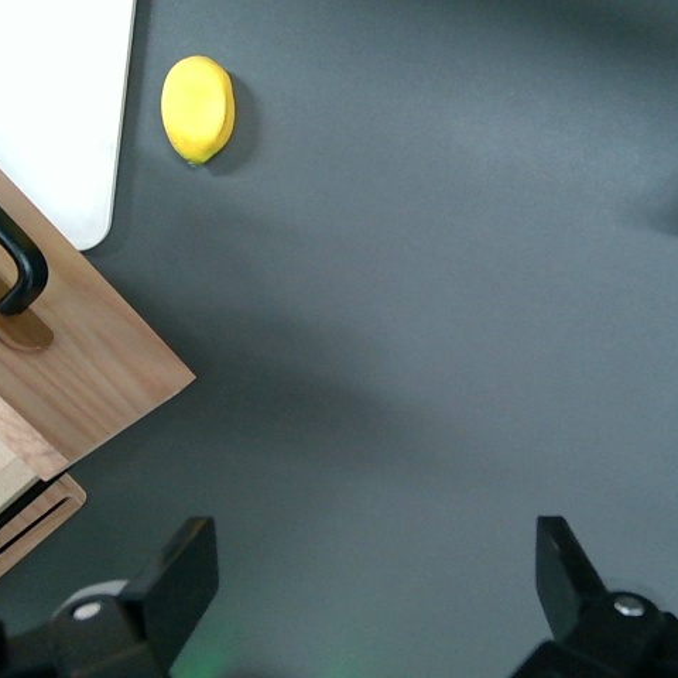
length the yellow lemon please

About 86 mm.

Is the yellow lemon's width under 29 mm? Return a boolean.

false

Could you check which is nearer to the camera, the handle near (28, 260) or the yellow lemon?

The handle, it seems.

